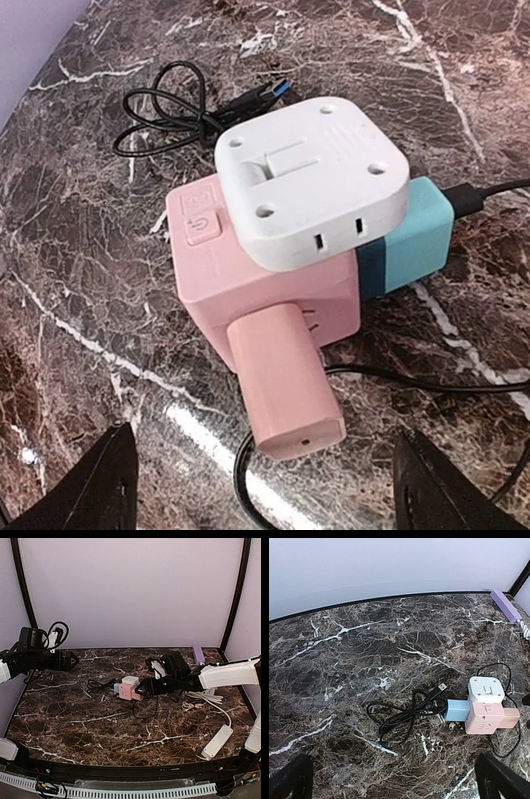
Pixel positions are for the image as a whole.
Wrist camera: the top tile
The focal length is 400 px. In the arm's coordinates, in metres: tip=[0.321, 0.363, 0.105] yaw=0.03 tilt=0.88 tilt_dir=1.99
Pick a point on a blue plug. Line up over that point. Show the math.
Blue plug: at (417, 245)
Where the gripper would land: (307, 444)
Offset right in the picture ≈ 0.034 m
Offset up in the picture ≈ 0.069 m
Picture right, in the arm's axes = (cos(yaw), sin(yaw)) = (cos(0.03), sin(0.03)) = (1.000, 0.030)
Picture up, in the arm's axes = (-sin(yaw), cos(yaw)) = (-0.030, 1.000)
Move = offset right · picture right + offset up · picture up = 0.034 · (1.000, 0.030) + 0.069 · (-0.030, 1.000) = (0.032, 0.070) m
Target = tip + move = (0.321, 0.363) + (0.032, 0.070) = (0.353, 0.433) m
Distance to move = √(0.032² + 0.070²) = 0.077 m
Lined up before moving (within 0.02 m)? 0.077 ≥ 0.02, so no
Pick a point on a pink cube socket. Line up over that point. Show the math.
Pink cube socket: at (247, 278)
Where the gripper would land: (307, 444)
Offset right in the picture ≈ -0.014 m
Offset up in the picture ≈ 0.050 m
Picture right, in the arm's axes = (cos(yaw), sin(yaw)) = (cos(0.03), sin(0.03)) = (1.000, 0.030)
Picture up, in the arm's axes = (-sin(yaw), cos(yaw)) = (-0.030, 1.000)
Move = offset right · picture right + offset up · picture up = -0.014 · (1.000, 0.030) + 0.050 · (-0.030, 1.000) = (-0.015, 0.050) m
Target = tip + move = (0.321, 0.363) + (-0.015, 0.050) = (0.306, 0.413) m
Distance to move = √((-0.015)² + 0.050²) = 0.052 m
Lined up before moving (within 0.02 m)? 0.052 ≥ 0.02, so no
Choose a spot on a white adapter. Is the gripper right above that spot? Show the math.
White adapter: at (311, 182)
Where the gripper would land: (307, 444)
Offset right in the picture ≈ 0.008 m
Offset up in the picture ≈ 0.077 m
Picture right, in the arm's axes = (cos(yaw), sin(yaw)) = (cos(0.03), sin(0.03)) = (1.000, 0.030)
Picture up, in the arm's axes = (-sin(yaw), cos(yaw)) = (-0.030, 1.000)
Move = offset right · picture right + offset up · picture up = 0.008 · (1.000, 0.030) + 0.077 · (-0.030, 1.000) = (0.006, 0.077) m
Target = tip + move = (0.321, 0.363) + (0.006, 0.077) = (0.327, 0.440) m
Distance to move = √(0.006² + 0.077²) = 0.077 m
Lined up (within 0.02 m)? 0.077 ≥ 0.02, so no
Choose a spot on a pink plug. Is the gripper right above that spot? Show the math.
Pink plug: at (284, 376)
Where the gripper would land: (307, 444)
Offset right in the picture ≈ -0.005 m
Offset up in the picture ≈ 0.020 m
Picture right, in the arm's axes = (cos(yaw), sin(yaw)) = (cos(0.03), sin(0.03)) = (1.000, 0.030)
Picture up, in the arm's axes = (-sin(yaw), cos(yaw)) = (-0.030, 1.000)
Move = offset right · picture right + offset up · picture up = -0.005 · (1.000, 0.030) + 0.020 · (-0.030, 1.000) = (-0.006, 0.020) m
Target = tip + move = (0.321, 0.363) + (-0.006, 0.020) = (0.315, 0.383) m
Distance to move = √((-0.006)² + 0.020²) = 0.021 m
Lined up (within 0.02 m)? 0.021 ≥ 0.02, so no
